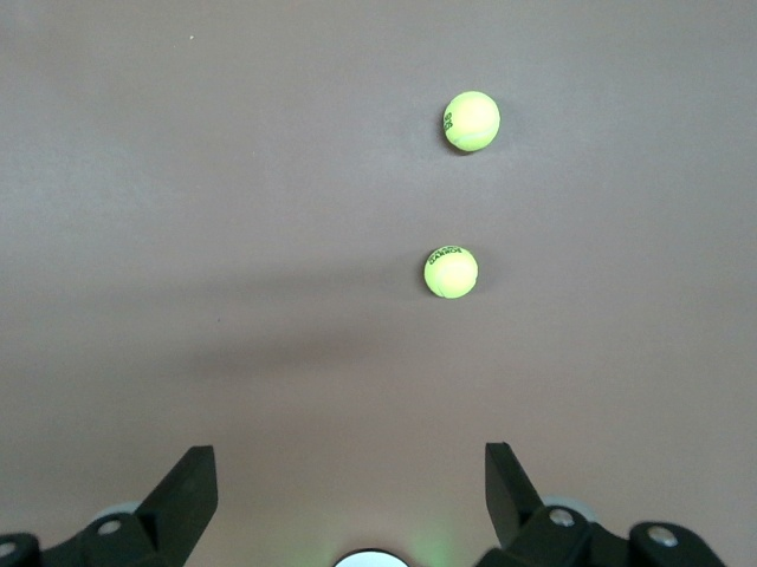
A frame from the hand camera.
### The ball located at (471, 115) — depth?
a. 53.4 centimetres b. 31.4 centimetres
a

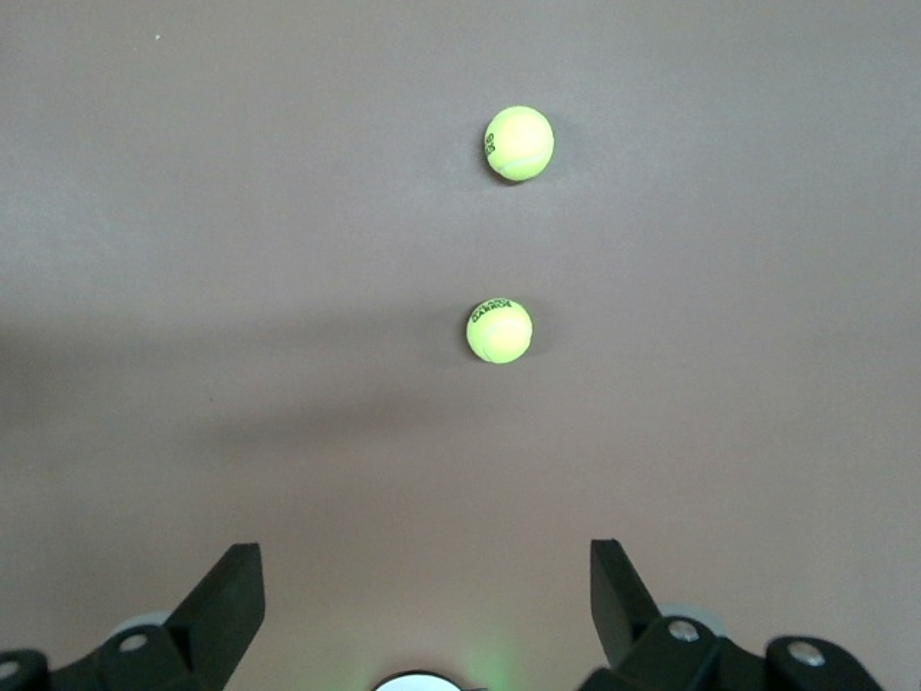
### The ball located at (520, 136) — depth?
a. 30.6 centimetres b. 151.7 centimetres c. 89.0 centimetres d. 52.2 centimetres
d

